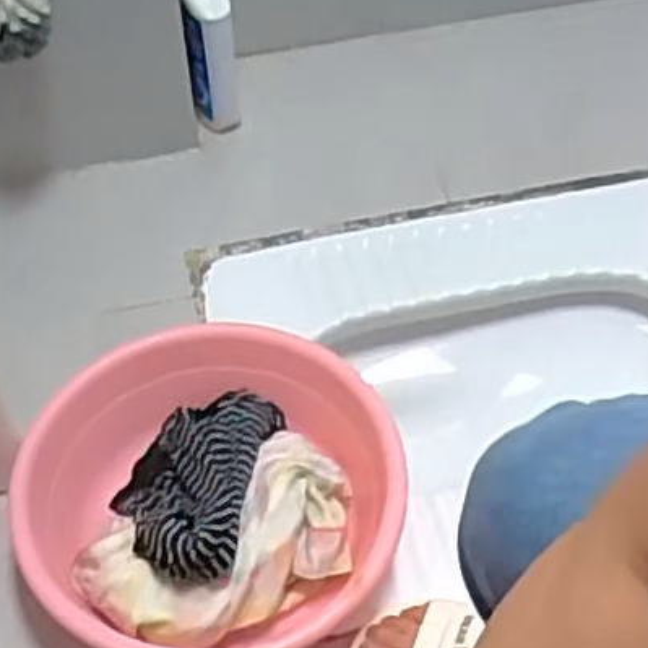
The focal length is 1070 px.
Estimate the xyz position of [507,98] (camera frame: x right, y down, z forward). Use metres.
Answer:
(0.233, -0.288, 1.386)

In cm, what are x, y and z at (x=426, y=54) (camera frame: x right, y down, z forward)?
(12.4, -32.9, 132.4)

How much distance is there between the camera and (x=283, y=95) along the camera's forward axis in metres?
1.228

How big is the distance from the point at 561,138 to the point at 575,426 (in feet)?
3.475

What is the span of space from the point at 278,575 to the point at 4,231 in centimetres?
56.2

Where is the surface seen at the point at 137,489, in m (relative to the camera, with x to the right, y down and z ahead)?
(-0.150, 0.133, 0.851)

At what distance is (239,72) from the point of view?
1165 millimetres

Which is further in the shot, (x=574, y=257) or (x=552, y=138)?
(x=552, y=138)

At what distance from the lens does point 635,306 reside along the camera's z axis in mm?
1074

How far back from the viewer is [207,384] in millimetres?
921

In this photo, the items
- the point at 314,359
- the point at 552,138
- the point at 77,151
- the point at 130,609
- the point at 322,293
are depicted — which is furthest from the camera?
the point at 552,138

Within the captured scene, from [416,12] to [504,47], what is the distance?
0.133 m

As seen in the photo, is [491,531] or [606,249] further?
[606,249]

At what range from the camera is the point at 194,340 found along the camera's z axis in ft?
2.962

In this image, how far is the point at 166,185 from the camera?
1214 mm

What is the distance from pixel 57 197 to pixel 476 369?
491 mm

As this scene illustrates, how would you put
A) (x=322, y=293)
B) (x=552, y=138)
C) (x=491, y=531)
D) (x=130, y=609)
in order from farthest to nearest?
(x=552, y=138), (x=322, y=293), (x=130, y=609), (x=491, y=531)

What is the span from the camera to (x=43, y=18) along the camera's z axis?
0.958 metres

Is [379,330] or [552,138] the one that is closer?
[379,330]

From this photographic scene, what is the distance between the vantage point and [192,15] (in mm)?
1096

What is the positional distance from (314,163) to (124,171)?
261 mm

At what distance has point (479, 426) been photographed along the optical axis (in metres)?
1.118

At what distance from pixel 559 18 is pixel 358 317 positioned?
0.531 meters
